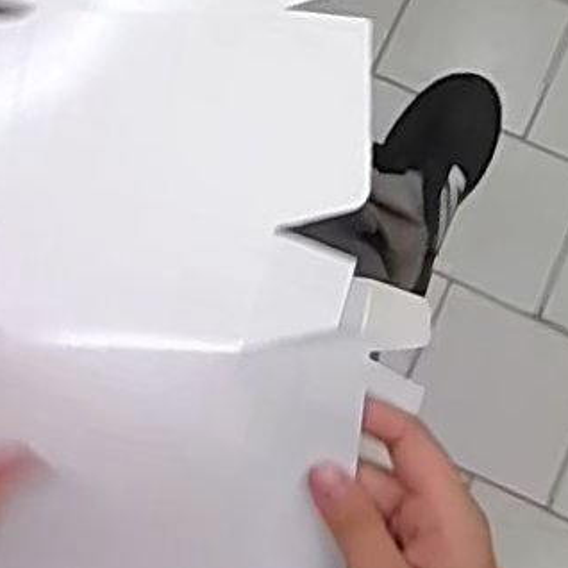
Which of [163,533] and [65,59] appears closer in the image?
[163,533]

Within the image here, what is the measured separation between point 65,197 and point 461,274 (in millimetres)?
908

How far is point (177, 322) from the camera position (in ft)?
1.242

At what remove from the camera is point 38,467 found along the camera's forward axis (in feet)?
1.057

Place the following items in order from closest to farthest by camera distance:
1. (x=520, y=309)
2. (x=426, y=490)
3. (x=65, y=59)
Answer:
(x=426, y=490)
(x=65, y=59)
(x=520, y=309)

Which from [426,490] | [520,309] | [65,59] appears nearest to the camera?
[426,490]

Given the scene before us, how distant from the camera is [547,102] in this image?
4.397 feet

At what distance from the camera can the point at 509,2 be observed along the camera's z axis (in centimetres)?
135.6

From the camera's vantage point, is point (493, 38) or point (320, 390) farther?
point (493, 38)

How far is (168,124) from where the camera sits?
414 millimetres

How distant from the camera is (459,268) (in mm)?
1256

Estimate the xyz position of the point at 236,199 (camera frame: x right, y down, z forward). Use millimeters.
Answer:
(-19, -32, 395)

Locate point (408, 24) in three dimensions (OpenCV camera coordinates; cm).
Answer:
(15.1, -32.2, 133.6)

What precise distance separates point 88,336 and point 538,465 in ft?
3.052

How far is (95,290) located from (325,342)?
0.088 meters

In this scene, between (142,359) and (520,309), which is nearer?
(142,359)

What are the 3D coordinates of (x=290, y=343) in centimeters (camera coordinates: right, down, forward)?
(0.2, 2.2, 37.7)

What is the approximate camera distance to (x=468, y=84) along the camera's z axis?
3.246 ft

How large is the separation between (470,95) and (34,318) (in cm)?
69.2

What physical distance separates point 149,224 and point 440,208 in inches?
22.08

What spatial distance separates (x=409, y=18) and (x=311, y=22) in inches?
36.93

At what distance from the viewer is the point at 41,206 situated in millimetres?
394

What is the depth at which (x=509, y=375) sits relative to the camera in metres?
1.232
